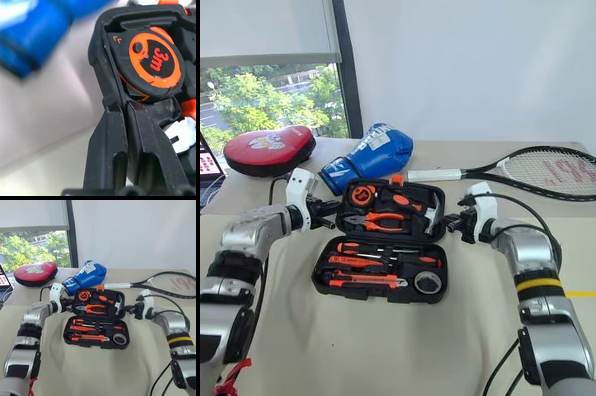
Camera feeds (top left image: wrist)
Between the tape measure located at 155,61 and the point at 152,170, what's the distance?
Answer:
7.5 centimeters
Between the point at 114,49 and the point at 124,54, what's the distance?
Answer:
0.7 centimeters
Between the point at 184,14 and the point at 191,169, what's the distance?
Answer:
12.4 centimeters
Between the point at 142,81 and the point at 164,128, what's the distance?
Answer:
3.8 centimeters
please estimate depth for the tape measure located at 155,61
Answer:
10.9 centimeters
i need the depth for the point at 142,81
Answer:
10.3 centimeters
